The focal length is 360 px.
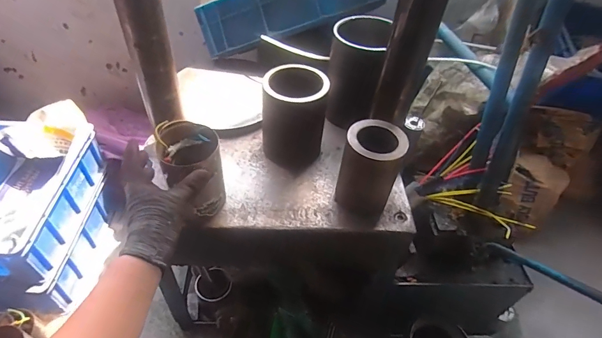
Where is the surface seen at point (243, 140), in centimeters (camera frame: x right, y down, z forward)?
(-11.7, -5.7, 71.3)

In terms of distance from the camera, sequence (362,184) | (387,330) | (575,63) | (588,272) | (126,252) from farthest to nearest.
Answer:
1. (588,272)
2. (387,330)
3. (575,63)
4. (362,184)
5. (126,252)

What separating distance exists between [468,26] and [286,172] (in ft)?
2.25

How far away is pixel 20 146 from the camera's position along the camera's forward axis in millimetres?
906

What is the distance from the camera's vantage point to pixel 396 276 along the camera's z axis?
0.75 meters

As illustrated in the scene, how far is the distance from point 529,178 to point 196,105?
0.91 meters

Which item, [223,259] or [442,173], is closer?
[442,173]

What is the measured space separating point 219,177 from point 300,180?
0.526ft

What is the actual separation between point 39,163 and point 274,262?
0.76 metres

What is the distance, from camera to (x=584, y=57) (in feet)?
2.40

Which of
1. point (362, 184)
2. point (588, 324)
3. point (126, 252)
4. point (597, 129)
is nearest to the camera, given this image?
point (126, 252)

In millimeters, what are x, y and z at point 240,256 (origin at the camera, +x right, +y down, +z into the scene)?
(-151, 217, 886)

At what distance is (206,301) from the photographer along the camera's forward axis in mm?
884

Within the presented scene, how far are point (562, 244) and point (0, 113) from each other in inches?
76.25

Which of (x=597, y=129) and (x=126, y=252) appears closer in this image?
(x=126, y=252)

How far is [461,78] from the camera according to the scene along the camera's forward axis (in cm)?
85.5

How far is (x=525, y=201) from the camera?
3.619ft

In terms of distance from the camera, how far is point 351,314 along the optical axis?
0.87m

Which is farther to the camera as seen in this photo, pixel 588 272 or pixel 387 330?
pixel 588 272

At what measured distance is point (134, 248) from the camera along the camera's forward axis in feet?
1.38

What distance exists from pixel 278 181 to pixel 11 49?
1.09 meters

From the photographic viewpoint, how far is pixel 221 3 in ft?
2.62

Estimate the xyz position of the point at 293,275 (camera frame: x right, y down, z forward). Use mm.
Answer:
(-22, 260, 890)
